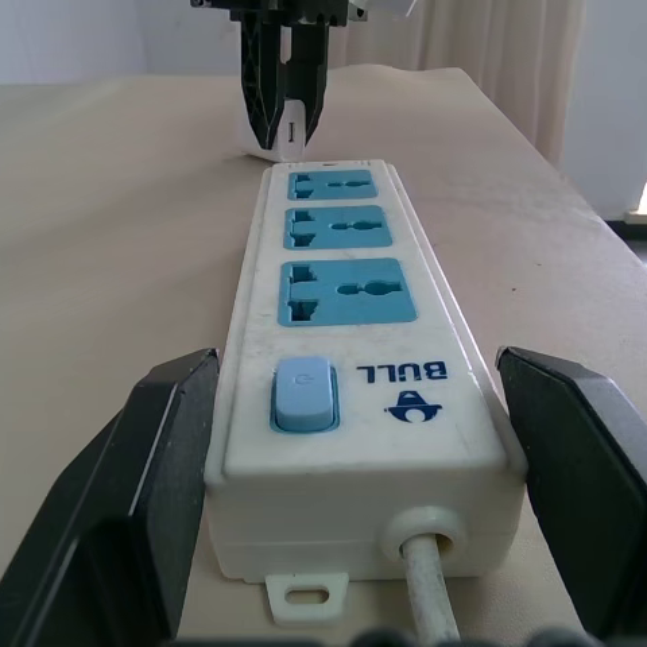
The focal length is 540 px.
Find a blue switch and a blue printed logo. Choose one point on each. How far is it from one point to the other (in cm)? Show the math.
Blue switch: at (306, 395), depth ≈ 9.8 cm
Blue printed logo: at (414, 398), depth ≈ 10.2 cm
Gap across the image ≈ 2.1 cm
Depth gap = 10.2 - 9.8 = 0.4 cm
Total distance = √(gap across the image² + depth gap²) = √(2.1² + 0.4²) = 2.1 cm
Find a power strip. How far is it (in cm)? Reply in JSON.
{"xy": [353, 403], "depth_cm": 10.1}
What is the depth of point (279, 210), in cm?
19.3
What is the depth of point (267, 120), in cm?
28.4
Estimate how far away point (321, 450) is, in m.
0.090
